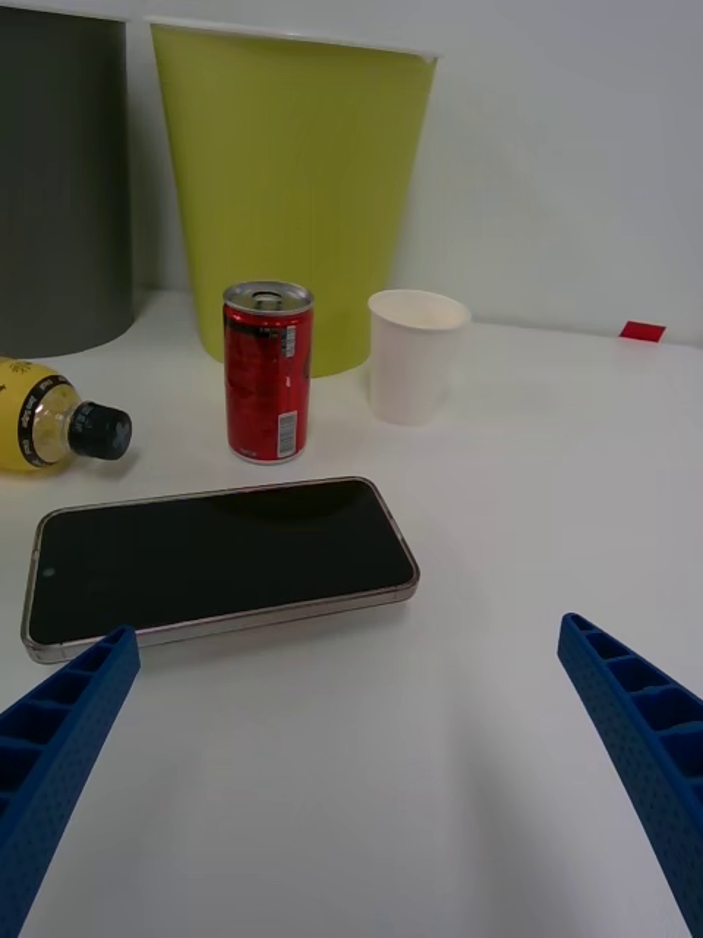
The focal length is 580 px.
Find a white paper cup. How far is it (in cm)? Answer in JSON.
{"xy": [415, 355], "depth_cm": 38.7}
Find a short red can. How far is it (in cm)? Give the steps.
Pixel: (267, 374)
Edges: (268, 282), (268, 462)
Apparent size = 462 - 282 = 180 px
True size ~ 11.1 cm
Distance from the camera = focal length * true size / apparent size = 580 * 11.1 / 180 = 35.8 cm
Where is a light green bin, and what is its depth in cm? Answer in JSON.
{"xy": [293, 192], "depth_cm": 38.0}
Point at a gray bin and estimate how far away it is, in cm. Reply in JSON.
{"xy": [60, 178], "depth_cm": 39.3}
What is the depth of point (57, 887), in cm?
18.3
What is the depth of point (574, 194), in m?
0.539
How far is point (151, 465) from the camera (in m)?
0.362
